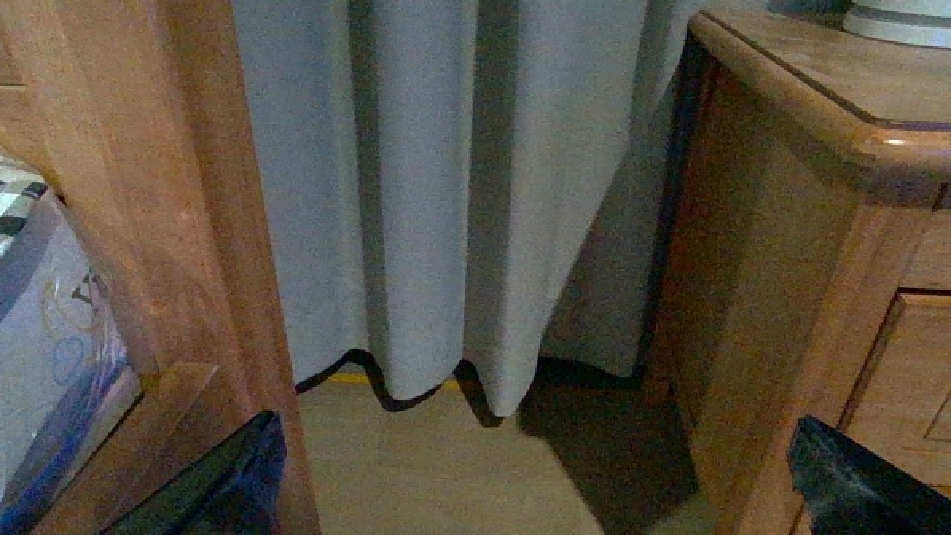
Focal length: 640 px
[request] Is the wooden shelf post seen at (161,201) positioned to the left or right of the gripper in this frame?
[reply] left
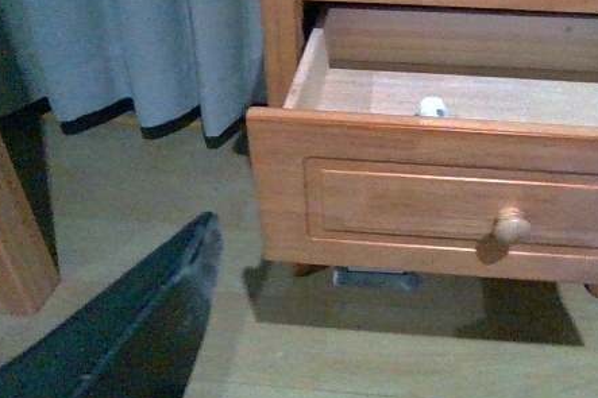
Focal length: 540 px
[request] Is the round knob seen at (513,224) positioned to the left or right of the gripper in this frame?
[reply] right
